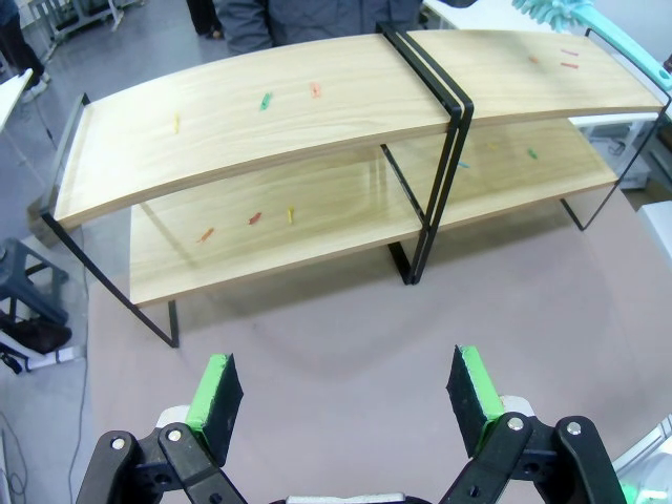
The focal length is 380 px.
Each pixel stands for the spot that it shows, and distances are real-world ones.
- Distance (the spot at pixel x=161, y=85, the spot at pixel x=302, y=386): 18.0 in
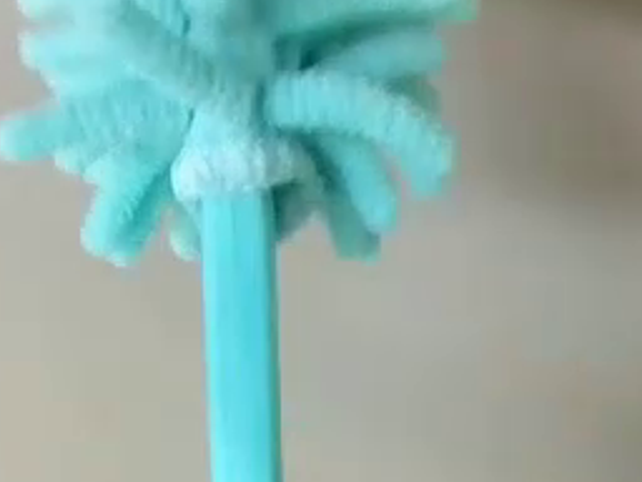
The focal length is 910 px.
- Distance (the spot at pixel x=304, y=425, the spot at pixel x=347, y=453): 0.9 in
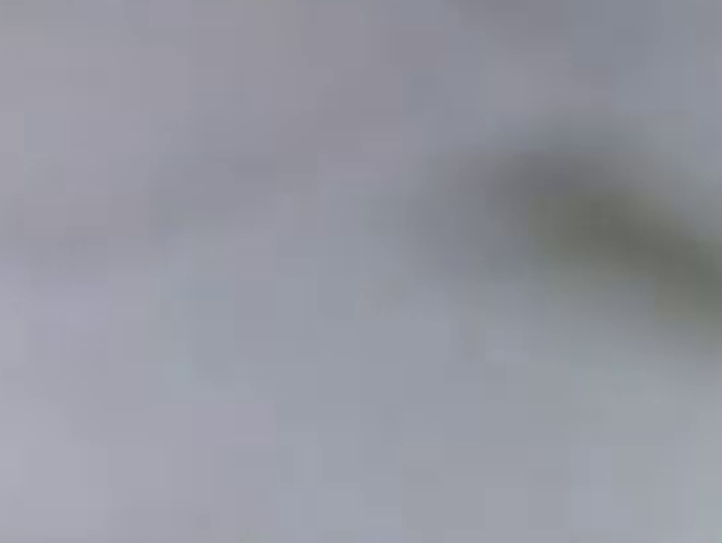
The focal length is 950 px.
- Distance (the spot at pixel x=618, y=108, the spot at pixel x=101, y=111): 11.6 in
